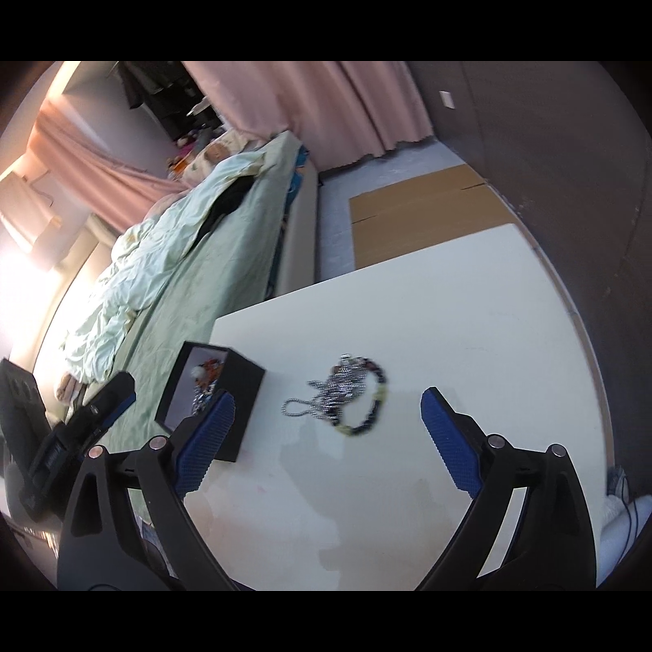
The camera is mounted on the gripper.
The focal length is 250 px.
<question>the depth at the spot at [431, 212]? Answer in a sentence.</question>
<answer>The distance between the lens and the spot at [431, 212] is 36.2 inches.</answer>
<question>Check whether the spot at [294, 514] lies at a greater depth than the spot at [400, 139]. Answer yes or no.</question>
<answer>no</answer>
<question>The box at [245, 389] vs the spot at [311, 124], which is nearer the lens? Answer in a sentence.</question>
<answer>Between the box at [245, 389] and the spot at [311, 124], the lens is nearest to the box at [245, 389].</answer>
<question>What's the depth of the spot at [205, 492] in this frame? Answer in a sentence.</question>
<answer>The spot at [205, 492] appears at a camera distance of 9.0 inches.</answer>
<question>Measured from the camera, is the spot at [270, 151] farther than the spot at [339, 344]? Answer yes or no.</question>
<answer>yes</answer>
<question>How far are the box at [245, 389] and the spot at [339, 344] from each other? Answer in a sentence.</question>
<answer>As the crow flies, the box at [245, 389] to the spot at [339, 344] is 4.4 inches.</answer>
